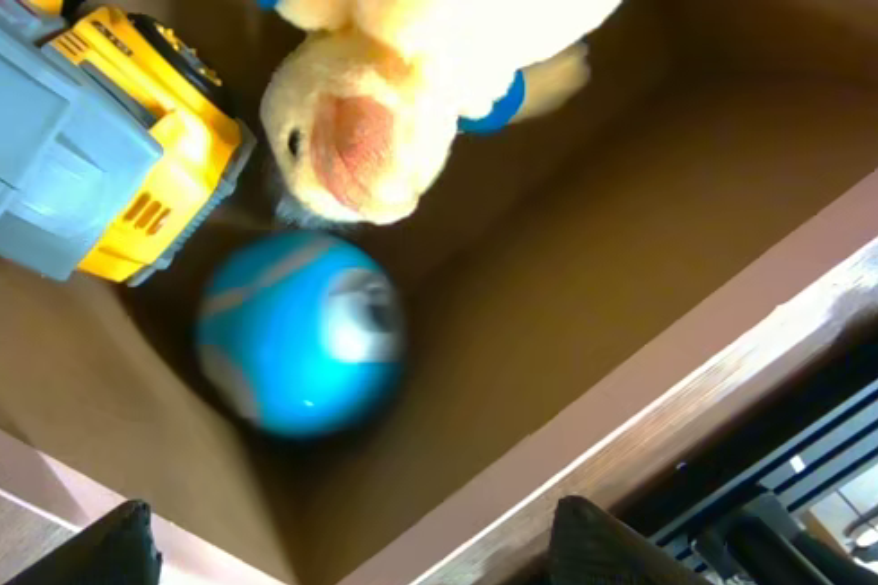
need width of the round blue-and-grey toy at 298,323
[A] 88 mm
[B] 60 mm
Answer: [B]
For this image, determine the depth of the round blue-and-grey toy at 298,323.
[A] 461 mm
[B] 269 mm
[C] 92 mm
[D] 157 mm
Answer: [D]
